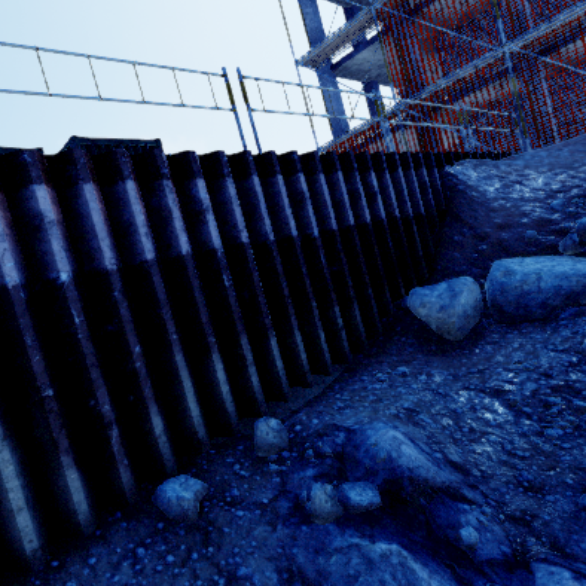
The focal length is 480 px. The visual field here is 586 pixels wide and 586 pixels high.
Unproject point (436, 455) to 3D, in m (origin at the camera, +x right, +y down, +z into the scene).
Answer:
(1.40, 1.65, 4.89)

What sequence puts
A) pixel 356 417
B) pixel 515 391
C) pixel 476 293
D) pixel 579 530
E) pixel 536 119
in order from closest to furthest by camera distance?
pixel 579 530, pixel 356 417, pixel 515 391, pixel 476 293, pixel 536 119

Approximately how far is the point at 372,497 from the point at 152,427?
2.25m

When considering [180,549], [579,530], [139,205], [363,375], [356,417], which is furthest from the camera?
[363,375]

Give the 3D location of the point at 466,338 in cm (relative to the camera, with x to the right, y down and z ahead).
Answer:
(246, 70, 735)

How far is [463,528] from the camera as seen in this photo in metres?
4.08

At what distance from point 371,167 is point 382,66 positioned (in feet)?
64.8

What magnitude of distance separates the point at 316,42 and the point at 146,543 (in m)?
25.1

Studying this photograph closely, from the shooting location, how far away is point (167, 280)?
5.37m

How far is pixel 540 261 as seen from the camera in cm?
806

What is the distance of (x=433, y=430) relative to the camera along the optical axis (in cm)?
529

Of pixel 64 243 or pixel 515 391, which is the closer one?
pixel 64 243

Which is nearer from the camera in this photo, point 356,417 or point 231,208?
point 356,417

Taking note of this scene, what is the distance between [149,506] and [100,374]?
139cm

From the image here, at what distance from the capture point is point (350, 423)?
5.30 m

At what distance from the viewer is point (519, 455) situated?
4.96m

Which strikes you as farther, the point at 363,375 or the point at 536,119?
the point at 536,119

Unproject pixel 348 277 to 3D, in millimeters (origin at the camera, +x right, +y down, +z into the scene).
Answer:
(826, -215, 7782)

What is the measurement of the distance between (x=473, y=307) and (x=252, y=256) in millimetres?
3499

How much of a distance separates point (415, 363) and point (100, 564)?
4.83 meters

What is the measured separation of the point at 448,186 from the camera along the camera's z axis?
10.8m

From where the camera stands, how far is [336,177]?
26.6 feet

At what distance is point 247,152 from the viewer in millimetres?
6592
